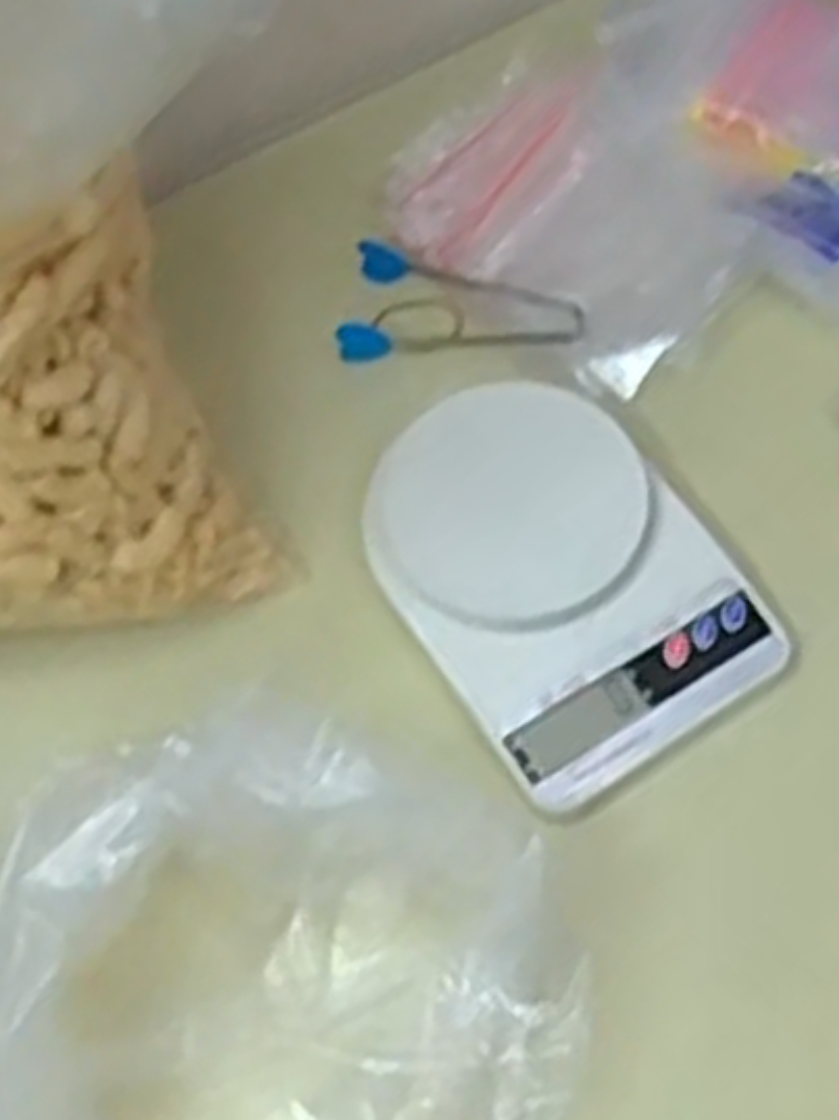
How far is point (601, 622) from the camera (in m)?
0.670
